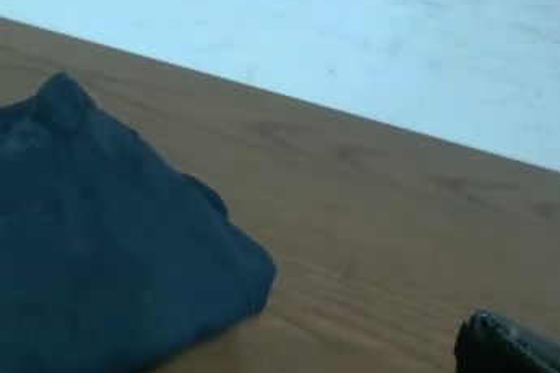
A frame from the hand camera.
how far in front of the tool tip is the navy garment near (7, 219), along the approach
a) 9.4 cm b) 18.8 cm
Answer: b) 18.8 cm
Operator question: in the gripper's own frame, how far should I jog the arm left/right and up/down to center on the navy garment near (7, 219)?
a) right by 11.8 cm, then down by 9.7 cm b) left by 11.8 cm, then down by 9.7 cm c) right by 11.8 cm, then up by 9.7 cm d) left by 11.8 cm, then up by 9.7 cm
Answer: b) left by 11.8 cm, then down by 9.7 cm
